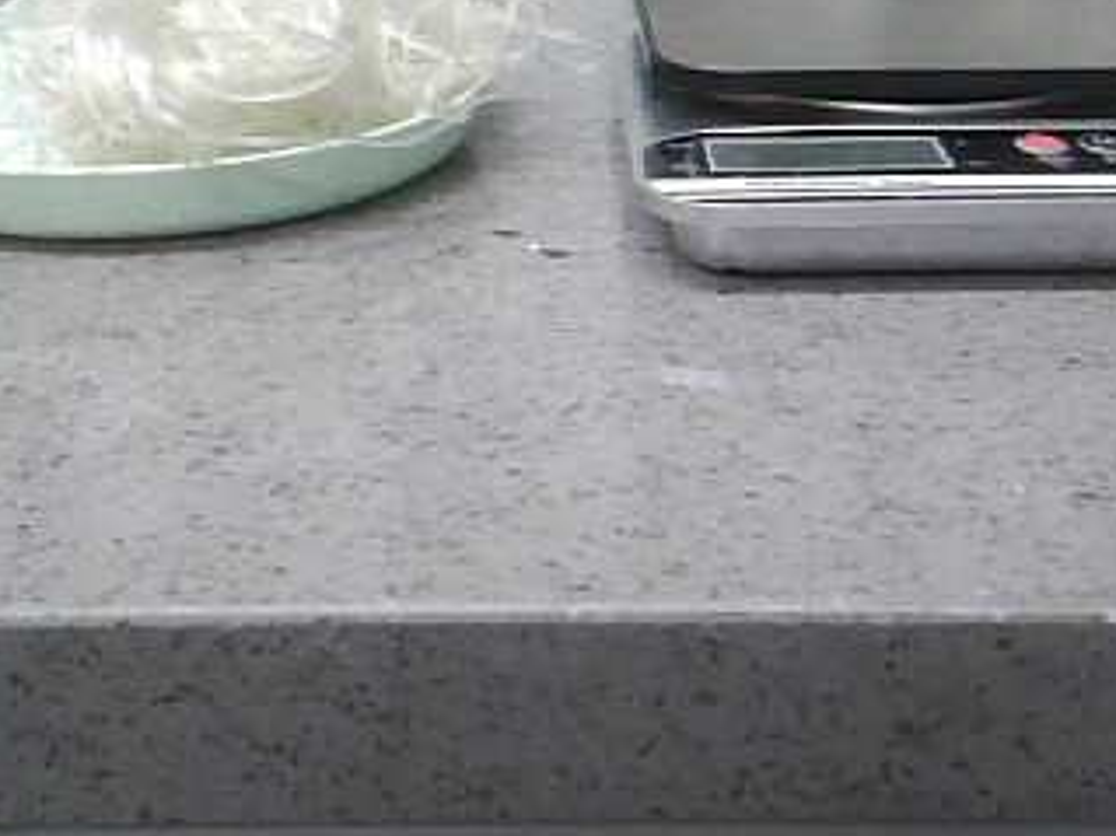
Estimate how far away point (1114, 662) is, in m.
0.261
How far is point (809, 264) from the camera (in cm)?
37.3
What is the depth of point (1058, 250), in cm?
37.0
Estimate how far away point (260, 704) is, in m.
0.263
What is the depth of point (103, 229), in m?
0.388
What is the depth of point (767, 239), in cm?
36.4
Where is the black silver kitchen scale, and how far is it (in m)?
(813, 110), 0.420 m
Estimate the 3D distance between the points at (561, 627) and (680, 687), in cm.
2.1
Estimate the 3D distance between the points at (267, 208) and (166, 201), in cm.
2.4
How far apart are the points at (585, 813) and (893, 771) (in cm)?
4.9
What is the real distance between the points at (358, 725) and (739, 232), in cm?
14.5
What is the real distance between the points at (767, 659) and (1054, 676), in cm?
4.4
